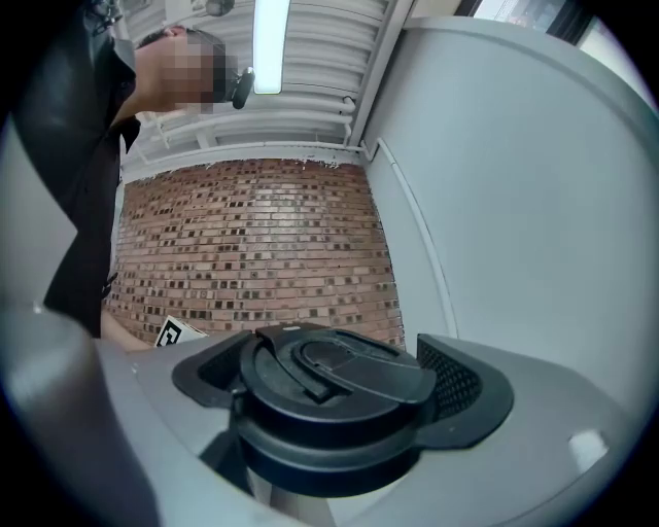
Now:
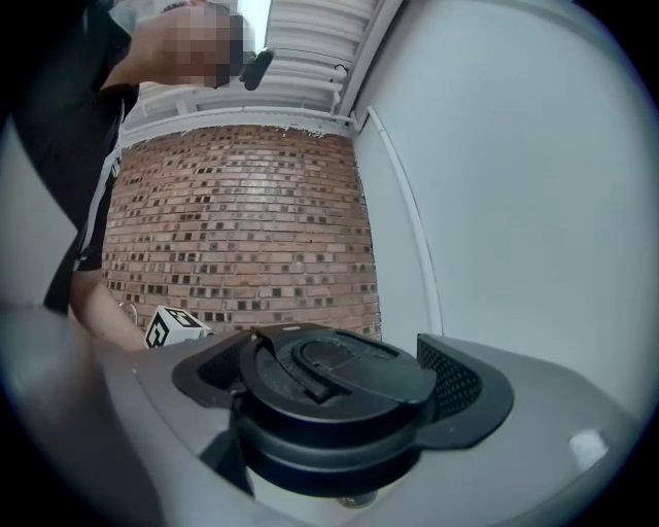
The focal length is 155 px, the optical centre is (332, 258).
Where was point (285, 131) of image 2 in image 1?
[304, 163]
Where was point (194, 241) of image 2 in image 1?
[234, 270]
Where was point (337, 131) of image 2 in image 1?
[349, 160]
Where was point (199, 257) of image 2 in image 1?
[241, 285]
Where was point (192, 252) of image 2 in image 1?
[233, 280]
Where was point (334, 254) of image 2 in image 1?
[359, 276]
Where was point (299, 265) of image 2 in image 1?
[330, 287]
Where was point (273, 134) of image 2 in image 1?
[293, 167]
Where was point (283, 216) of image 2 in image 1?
[313, 245]
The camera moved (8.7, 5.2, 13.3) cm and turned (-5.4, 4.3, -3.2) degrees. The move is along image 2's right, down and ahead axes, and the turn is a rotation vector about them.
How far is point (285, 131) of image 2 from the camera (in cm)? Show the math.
Match in image 1: (304, 163)
Lens distortion: too large to triangulate
Estimated depth ≈ 104.4 cm
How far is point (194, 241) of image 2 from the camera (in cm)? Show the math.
Match in image 1: (234, 270)
Lens distortion: too large to triangulate
Estimated depth ≈ 67.4 cm
